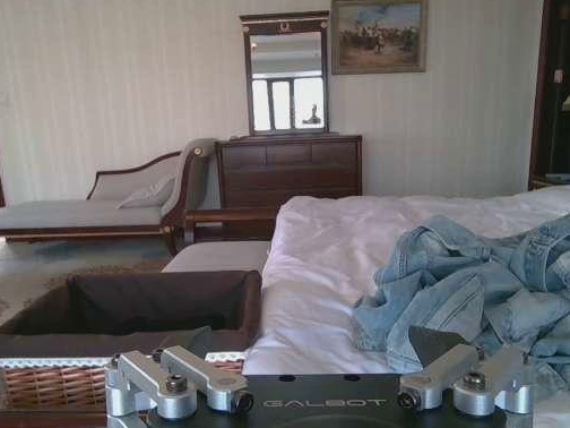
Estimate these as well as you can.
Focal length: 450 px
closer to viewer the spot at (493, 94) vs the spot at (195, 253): the spot at (195, 253)
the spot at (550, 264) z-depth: 0.68 m
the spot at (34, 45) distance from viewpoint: 4.05 m
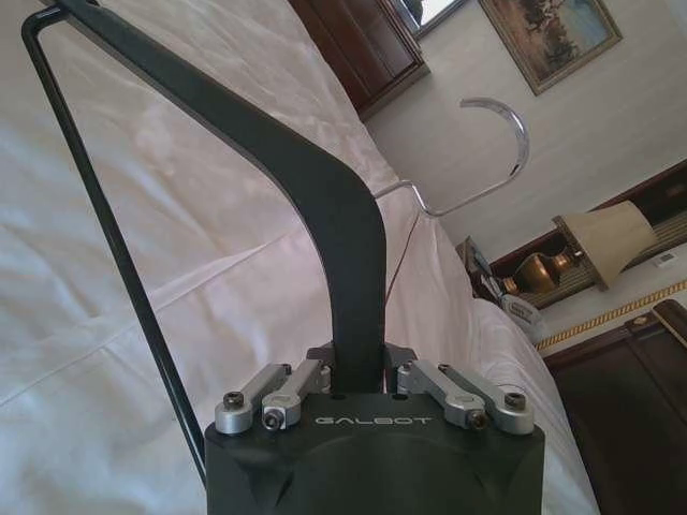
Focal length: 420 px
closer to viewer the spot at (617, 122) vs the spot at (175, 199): the spot at (175, 199)
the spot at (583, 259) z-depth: 2.13 m
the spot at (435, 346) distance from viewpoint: 0.70 m
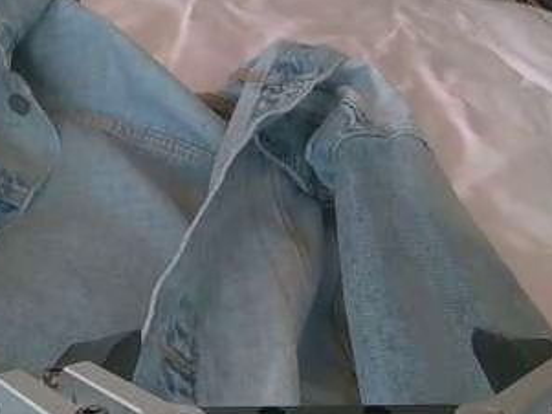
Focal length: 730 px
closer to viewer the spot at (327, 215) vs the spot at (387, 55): the spot at (327, 215)
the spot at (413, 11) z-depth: 1.44 m
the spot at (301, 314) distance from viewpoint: 0.39 m
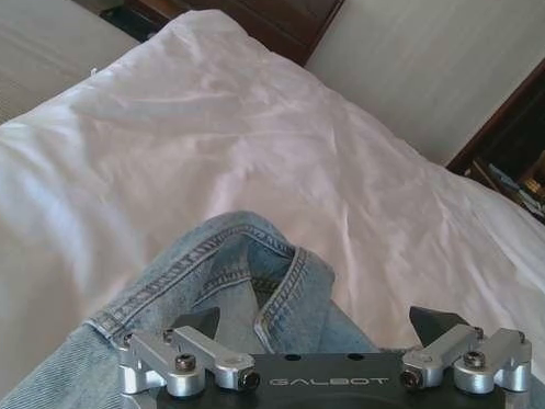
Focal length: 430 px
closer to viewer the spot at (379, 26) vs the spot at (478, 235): the spot at (478, 235)
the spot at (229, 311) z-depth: 0.28 m
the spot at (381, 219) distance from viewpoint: 0.80 m
